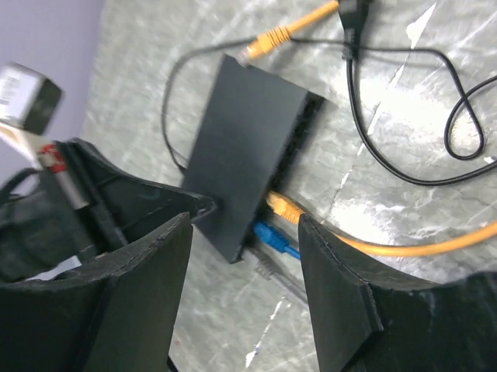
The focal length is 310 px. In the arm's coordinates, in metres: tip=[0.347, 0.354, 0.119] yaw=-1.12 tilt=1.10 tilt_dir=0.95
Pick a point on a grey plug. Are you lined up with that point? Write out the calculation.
Grey plug: at (266, 268)
Spot straight below the gripper: (343, 212)
Offset right in the image: about -0.063 m
Offset up in the image: about -0.050 m
Image right, in the arm's axes = (cos(yaw), sin(yaw)) = (cos(-1.12), sin(-1.12)) = (0.436, -0.900)
Image up, in the arm's axes = (-sin(yaw), cos(yaw)) = (0.900, 0.436)
Move = offset right * image right + offset up * image up = -0.063 * (0.436, -0.900) + (-0.050) * (0.900, 0.436) = (-0.072, 0.035) m
Goal = tip + move = (0.347, 0.354) + (-0.072, 0.035) = (0.275, 0.389) m
Distance to move = sqrt((-0.072)^2 + 0.035^2) = 0.080 m
Lined up (within 0.02 m)? 0.080 >= 0.02, so no
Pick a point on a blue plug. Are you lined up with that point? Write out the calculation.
Blue plug: at (272, 235)
Spot straight below the gripper: (343, 212)
Offset right in the image: about -0.053 m
Offset up in the image: about -0.020 m
Image right, in the arm's axes = (cos(yaw), sin(yaw)) = (cos(-1.12), sin(-1.12)) = (0.436, -0.900)
Image up, in the arm's axes = (-sin(yaw), cos(yaw)) = (0.900, 0.436)
Move = offset right * image right + offset up * image up = -0.053 * (0.436, -0.900) + (-0.020) * (0.900, 0.436) = (-0.041, 0.039) m
Goal = tip + move = (0.347, 0.354) + (-0.041, 0.039) = (0.306, 0.393) m
Distance to move = sqrt((-0.041)^2 + 0.039^2) = 0.057 m
Lined up (within 0.02 m)? 0.057 >= 0.02, so no
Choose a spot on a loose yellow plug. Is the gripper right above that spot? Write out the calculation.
Loose yellow plug: at (268, 36)
Spot straight below the gripper: (343, 212)
Offset right in the image: about -0.044 m
Offset up in the image: about 0.134 m
Image right, in the arm's axes = (cos(yaw), sin(yaw)) = (cos(-1.12), sin(-1.12)) = (0.436, -0.900)
Image up, in the arm's axes = (-sin(yaw), cos(yaw)) = (0.900, 0.436)
Move = offset right * image right + offset up * image up = -0.044 * (0.436, -0.900) + 0.134 * (0.900, 0.436) = (0.101, 0.098) m
Goal = tip + move = (0.347, 0.354) + (0.101, 0.098) = (0.448, 0.452) m
Distance to move = sqrt(0.101^2 + 0.098^2) = 0.141 m
Lined up (within 0.02 m)? 0.141 >= 0.02, so no
